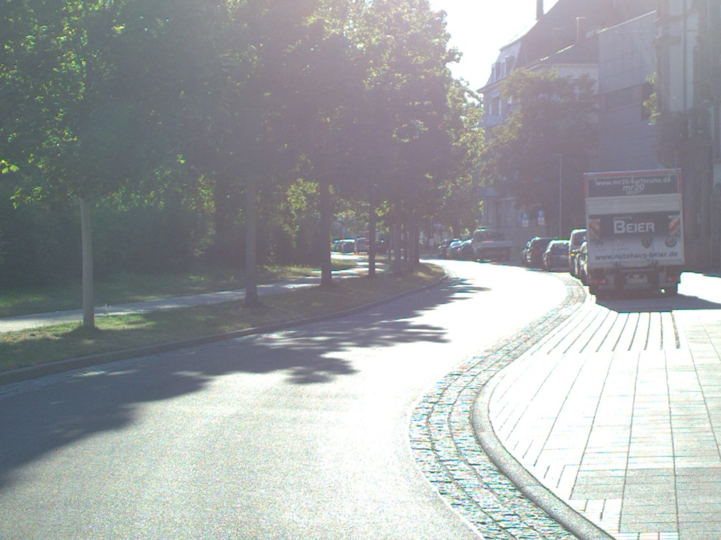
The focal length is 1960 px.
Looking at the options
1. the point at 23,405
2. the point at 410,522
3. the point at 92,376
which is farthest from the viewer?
the point at 92,376

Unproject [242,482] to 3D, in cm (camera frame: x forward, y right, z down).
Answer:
(1176, -71, 127)

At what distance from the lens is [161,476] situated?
11.9m

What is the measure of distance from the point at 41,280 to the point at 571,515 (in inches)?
1353

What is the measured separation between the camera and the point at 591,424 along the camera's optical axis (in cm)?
1506

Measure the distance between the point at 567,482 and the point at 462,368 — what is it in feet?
30.3

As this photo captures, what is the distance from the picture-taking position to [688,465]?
1242 cm

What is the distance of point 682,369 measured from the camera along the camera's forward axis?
2026cm

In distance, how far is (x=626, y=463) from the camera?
12.6 meters

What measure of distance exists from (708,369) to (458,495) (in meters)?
9.05

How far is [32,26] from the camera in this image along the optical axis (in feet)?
87.8

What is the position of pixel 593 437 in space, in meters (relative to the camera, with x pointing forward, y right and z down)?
(14.20, 1.70, 1.21)

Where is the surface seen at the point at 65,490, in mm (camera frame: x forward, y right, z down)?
(11449, -1726, 1281)

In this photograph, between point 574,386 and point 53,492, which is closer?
point 53,492

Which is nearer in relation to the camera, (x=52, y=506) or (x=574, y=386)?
(x=52, y=506)

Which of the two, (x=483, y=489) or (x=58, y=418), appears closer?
(x=483, y=489)

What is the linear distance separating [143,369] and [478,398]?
490 cm

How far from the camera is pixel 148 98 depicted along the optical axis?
26.2 meters

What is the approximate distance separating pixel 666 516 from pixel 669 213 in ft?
122

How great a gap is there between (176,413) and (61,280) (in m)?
30.7

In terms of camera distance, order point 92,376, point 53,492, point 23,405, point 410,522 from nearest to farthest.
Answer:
point 410,522, point 53,492, point 23,405, point 92,376

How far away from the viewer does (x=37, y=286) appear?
42492mm

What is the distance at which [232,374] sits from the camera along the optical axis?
1988 centimetres
